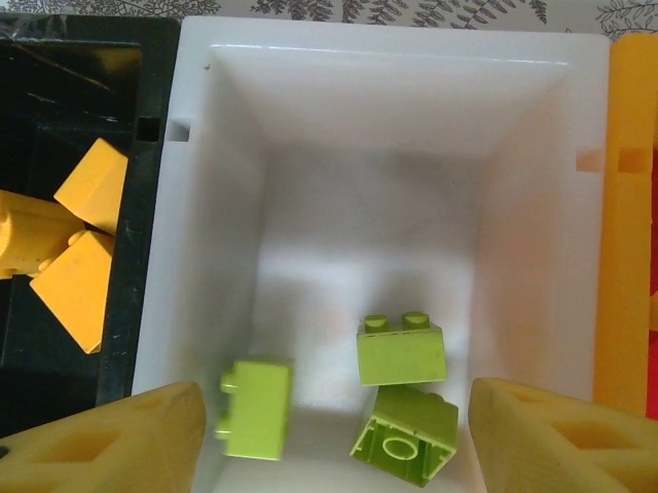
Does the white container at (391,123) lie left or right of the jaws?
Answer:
Right for the white container at (391,123).
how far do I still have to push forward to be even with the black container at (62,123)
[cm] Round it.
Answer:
13 centimetres along the approach axis.
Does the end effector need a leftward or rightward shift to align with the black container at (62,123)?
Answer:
It's left for the black container at (62,123).
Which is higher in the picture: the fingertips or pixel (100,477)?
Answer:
The fingertips are higher in the picture.
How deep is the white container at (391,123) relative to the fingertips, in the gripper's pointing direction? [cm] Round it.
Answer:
The white container at (391,123) is 10 centimetres ahead.
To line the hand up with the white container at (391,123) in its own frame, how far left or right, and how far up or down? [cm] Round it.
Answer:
Aligning the claw with the white container at (391,123) in the gripper's frame takes 2 centimetres to the right and 5 centimetres up.
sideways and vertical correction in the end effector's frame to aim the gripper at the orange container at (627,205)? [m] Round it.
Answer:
In the gripper's own frame, pointing the fingers straight at the orange container at (627,205) calls for a shift of 0.07 metres to the right and 0.04 metres up.
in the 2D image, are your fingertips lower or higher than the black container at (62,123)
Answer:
The fingertips are lower in the 2D image.
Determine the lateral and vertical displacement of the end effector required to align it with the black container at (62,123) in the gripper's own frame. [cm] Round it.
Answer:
Aligning the claw with the black container at (62,123) in the gripper's own frame takes 13 centimetres to the left and 4 centimetres up.
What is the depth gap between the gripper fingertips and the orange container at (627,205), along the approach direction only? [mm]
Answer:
26 millimetres forward.
